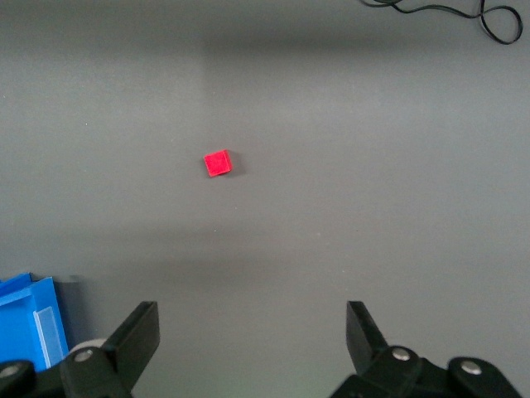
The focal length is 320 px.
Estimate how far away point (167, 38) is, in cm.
53.6
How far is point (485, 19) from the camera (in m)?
0.520
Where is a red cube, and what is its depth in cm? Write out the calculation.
Pixel: (218, 162)
Endpoints: (206, 166), (230, 159)
Size in pixels = √((230 − 206)² + (166 − 159)²) = 25 px
True size ≈ 4.4 cm
Distance from the camera = focal length × true size ÷ size in pixels = 320 × 4.4 ÷ 25 = 56.3 cm
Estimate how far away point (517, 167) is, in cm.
56.0
